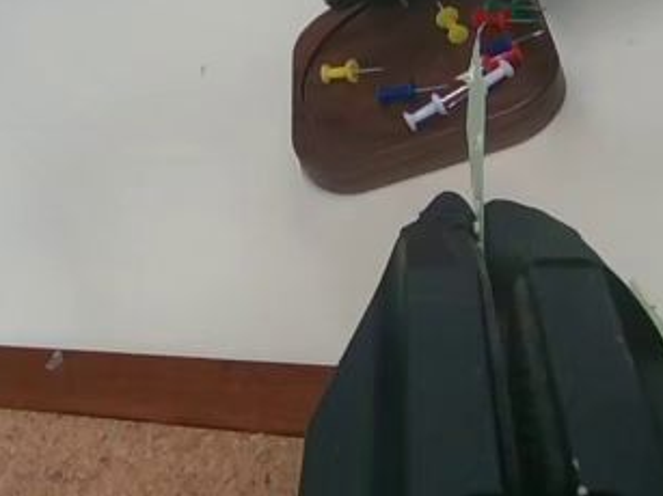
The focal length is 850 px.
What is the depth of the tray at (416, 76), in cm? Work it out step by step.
Actual size ≈ 8.8 cm
Opposite edges: (292, 118), (548, 33)
Size in pixels = √((548 − 292)² + (118 − 33)²) = 270 px
Depth = focal length × actual size / size in pixels = 850 × 8.8 / 270 = 27.7 cm
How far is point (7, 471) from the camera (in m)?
0.217
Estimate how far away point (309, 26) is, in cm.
31.5
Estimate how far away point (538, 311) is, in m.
0.070
